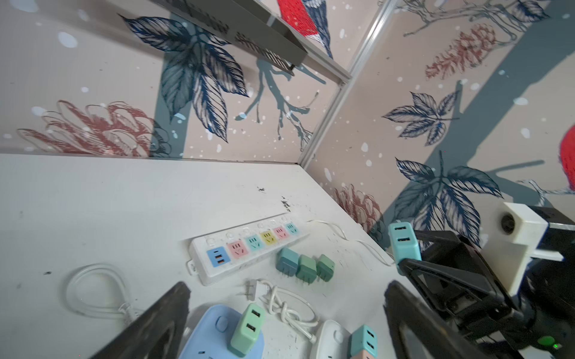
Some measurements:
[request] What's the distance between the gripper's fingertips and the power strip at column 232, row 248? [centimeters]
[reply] Roughly 32.6 centimeters.
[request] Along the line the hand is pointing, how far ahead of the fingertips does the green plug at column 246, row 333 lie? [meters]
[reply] Around 0.079 meters to go.
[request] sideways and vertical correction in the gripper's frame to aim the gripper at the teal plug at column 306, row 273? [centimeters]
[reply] The alignment correction needed for the teal plug at column 306, row 273 in the gripper frame is 4.8 centimeters right and 29.0 centimeters down.
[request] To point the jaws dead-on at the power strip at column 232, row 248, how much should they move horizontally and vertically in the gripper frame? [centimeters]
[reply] In gripper coordinates, pointing the fingers straight at the power strip at column 232, row 248 calls for a shift of 10.1 centimeters left and 20.8 centimeters down.
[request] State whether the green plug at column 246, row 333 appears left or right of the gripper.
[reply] The answer is left.
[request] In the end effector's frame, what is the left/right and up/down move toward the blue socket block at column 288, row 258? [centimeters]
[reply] Move the gripper 0.9 centimeters right and 26.4 centimeters down.
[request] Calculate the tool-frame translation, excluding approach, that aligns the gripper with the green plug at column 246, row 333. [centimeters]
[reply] Aligning the claw with the green plug at column 246, row 333 in the gripper frame takes 4.7 centimeters left and 18.7 centimeters down.
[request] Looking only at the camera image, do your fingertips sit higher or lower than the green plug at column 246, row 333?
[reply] The fingertips are higher in the camera image.
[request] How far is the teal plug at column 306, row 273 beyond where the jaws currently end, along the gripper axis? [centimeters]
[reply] 24.2 centimeters forward.
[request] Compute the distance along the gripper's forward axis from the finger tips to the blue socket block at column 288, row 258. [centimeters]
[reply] 25.8 centimeters more.
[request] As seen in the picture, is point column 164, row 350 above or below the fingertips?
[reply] In the picture, point column 164, row 350 is below the fingertips.
